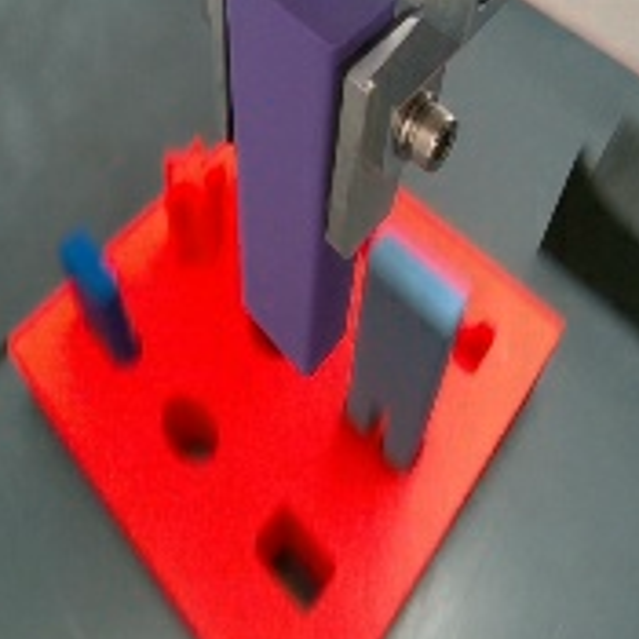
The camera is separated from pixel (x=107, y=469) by 11.5 inches.
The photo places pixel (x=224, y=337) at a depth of 13.0 inches.
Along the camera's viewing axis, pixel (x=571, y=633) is 12.7 inches out.
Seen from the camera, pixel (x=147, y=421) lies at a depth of 12.0 inches.
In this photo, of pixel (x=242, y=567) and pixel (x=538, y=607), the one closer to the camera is pixel (x=242, y=567).
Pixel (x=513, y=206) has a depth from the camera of 17.9 inches.
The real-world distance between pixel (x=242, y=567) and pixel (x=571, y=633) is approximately 7.1 inches.
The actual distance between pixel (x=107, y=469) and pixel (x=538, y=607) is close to 9.3 inches.
